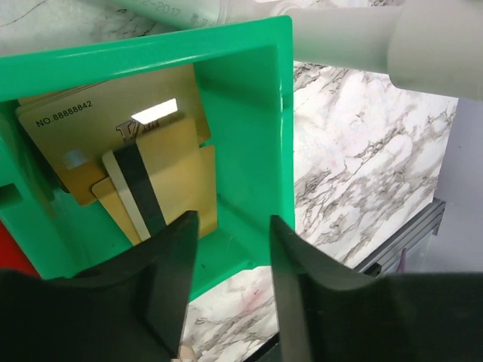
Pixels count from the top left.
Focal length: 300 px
**In the photo, is the green tray at pixel 242,60 further right or further left than the gold credit card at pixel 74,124?**
right

**On the screen, to get to the gold credit card, which vertical direction does the green tray at pixel 242,60 need to take?**
down

**Will the fingertips go beyond the green tray at pixel 242,60 if the gripper is pushed forward 3.9 cm?**
no

**Moving the gripper 1 cm ahead, are its fingertips carried past the gold credit card?**
no

